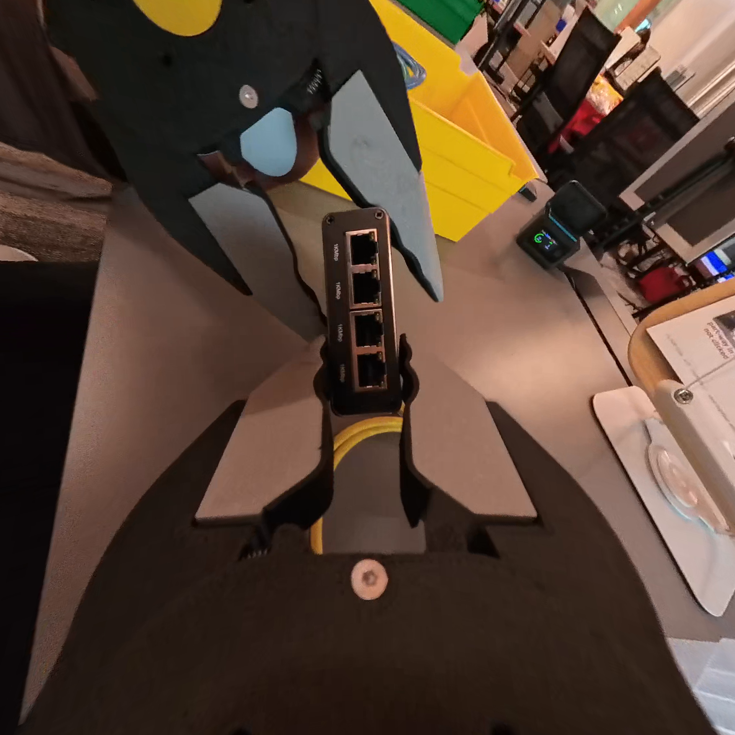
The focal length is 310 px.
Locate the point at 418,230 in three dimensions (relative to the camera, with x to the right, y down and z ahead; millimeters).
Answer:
(23, -62, 139)

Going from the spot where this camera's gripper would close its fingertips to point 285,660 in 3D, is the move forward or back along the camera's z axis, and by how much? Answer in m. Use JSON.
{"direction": "back", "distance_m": 0.111}

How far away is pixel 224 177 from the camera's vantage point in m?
0.122

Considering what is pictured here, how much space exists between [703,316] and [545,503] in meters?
0.325

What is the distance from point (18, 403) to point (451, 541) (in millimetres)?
355

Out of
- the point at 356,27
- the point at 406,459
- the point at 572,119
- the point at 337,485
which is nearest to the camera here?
the point at 406,459

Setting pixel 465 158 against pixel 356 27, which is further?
pixel 465 158

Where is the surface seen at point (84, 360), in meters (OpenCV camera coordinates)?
(-0.139, -0.003, 0.152)

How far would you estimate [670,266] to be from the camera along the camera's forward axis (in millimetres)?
3145

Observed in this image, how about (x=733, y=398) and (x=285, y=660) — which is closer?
(x=285, y=660)

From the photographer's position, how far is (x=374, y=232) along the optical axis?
0.124 m

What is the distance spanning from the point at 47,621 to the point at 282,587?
0.439ft

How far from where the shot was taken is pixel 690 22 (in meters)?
4.610

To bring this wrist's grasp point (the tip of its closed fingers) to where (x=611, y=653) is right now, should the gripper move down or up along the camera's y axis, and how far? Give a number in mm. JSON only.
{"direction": "down", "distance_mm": 54}

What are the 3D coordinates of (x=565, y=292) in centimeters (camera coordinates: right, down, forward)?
(30.7, -11.7, 47.8)

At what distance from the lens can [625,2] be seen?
4.640 meters

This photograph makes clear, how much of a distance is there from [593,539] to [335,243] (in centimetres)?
12.1

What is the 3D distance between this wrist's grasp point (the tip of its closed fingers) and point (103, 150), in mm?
188

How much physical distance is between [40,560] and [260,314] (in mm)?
237

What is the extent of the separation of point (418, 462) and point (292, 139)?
137mm

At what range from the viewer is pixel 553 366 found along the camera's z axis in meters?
0.360

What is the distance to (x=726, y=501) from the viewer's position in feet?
0.784

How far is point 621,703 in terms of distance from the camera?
38 millimetres

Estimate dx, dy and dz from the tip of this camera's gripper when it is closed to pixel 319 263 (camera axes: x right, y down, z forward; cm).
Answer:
(-4.0, -7.3, 10.4)

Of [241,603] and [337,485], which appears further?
[337,485]

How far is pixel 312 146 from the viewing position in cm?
14.7

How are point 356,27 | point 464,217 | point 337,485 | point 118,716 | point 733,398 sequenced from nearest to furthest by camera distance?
point 118,716 → point 356,27 → point 337,485 → point 733,398 → point 464,217
